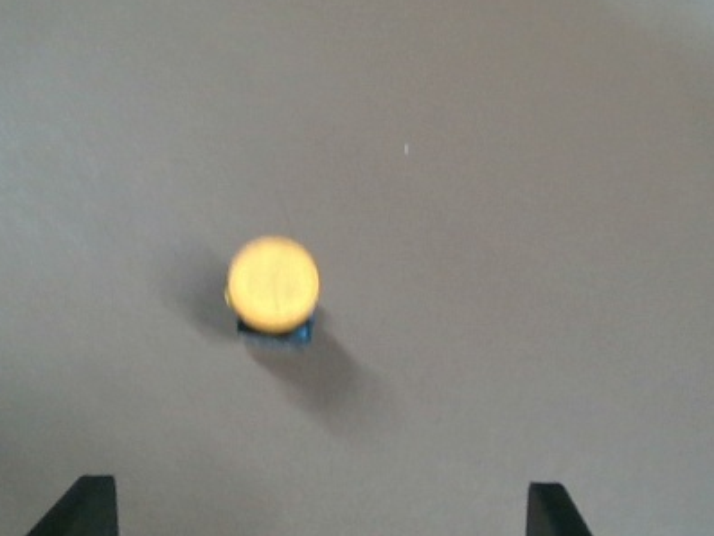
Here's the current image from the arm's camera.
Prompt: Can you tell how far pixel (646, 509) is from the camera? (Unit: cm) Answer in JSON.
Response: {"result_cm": 34.8}

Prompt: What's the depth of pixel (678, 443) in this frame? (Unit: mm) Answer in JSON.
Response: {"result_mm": 360}

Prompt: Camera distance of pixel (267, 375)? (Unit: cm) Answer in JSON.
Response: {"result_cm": 35.2}

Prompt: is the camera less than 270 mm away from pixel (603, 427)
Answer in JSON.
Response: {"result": false}

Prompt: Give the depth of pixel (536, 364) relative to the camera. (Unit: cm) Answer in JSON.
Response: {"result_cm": 36.7}

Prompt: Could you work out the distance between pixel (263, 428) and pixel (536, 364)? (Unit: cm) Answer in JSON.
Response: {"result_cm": 14.5}

